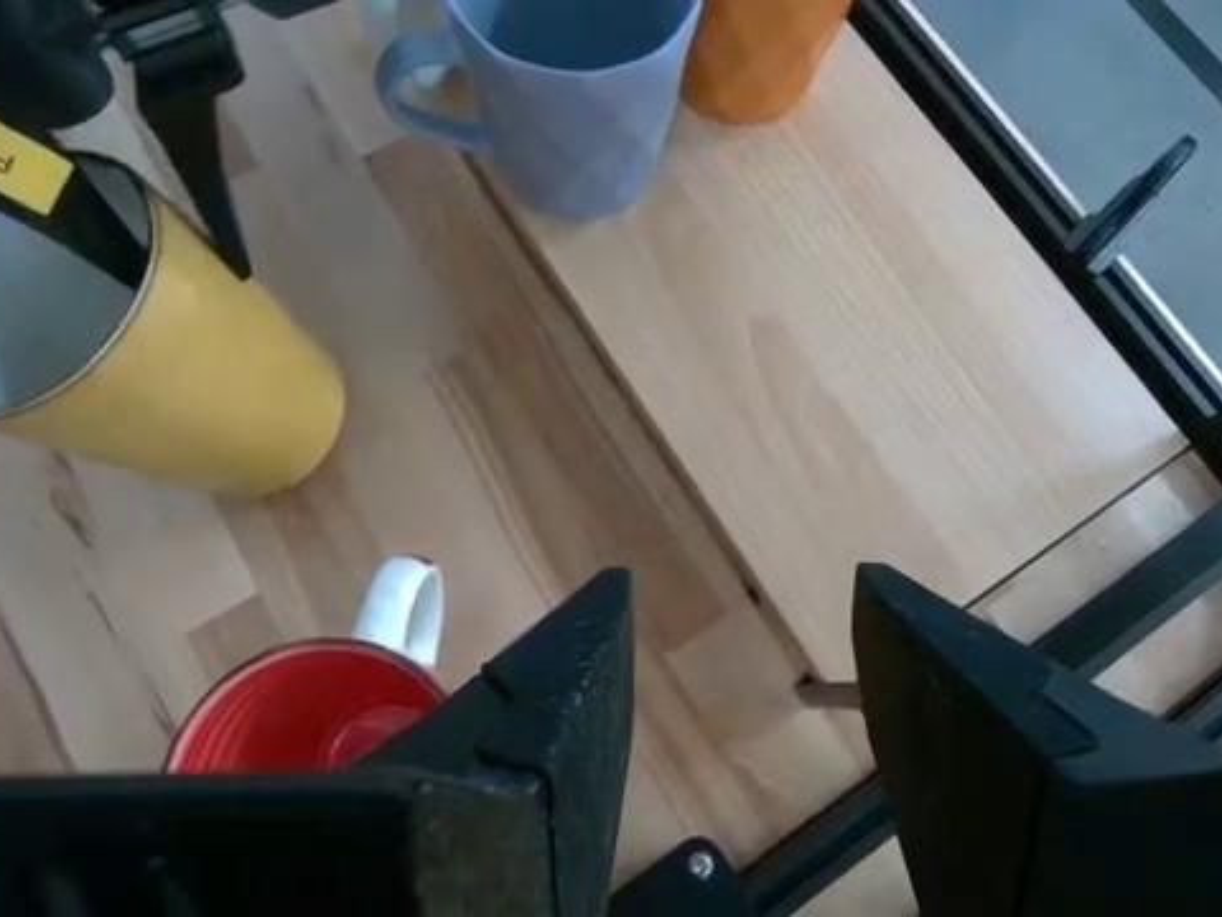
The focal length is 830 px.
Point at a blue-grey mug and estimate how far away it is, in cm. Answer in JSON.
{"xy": [568, 126], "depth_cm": 29.1}
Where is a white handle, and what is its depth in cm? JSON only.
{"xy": [398, 620], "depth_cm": 26.1}
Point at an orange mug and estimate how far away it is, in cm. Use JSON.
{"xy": [762, 47], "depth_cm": 33.3}
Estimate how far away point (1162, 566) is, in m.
0.364
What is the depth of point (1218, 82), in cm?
158.7
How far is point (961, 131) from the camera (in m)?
0.436
